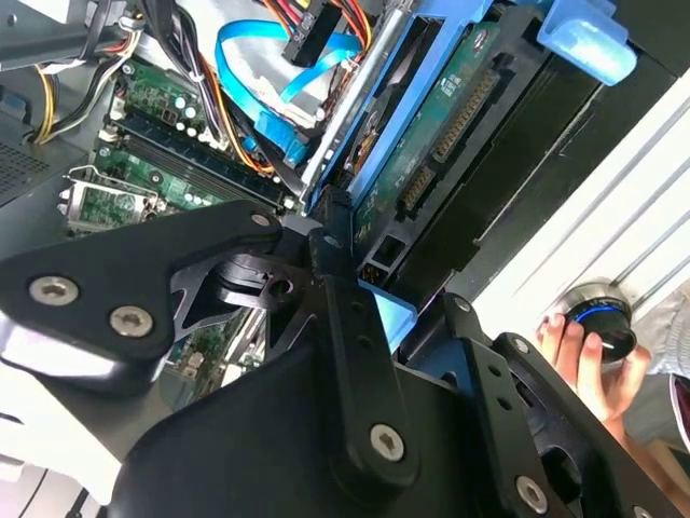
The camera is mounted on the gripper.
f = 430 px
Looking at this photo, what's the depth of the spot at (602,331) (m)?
0.395 metres
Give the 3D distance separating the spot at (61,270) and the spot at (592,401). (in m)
0.459 metres
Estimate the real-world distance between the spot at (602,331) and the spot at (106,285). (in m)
0.435 metres
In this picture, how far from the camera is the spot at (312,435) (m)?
0.066 metres
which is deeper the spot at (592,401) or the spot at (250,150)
the spot at (592,401)
